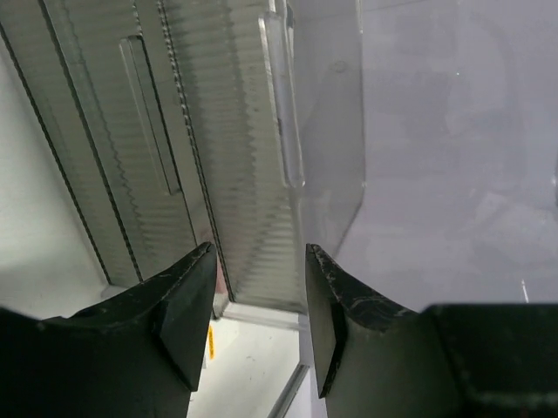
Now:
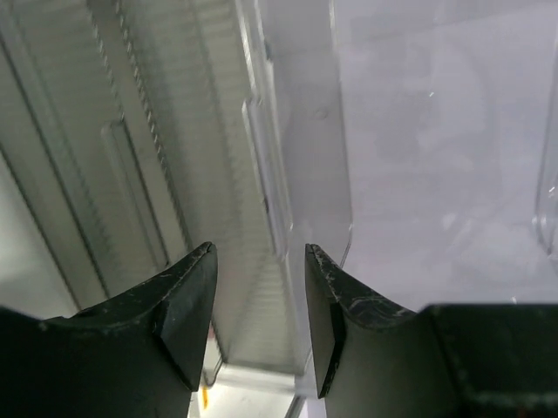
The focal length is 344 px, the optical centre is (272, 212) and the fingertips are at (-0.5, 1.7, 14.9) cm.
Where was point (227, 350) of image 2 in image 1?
[235, 290]
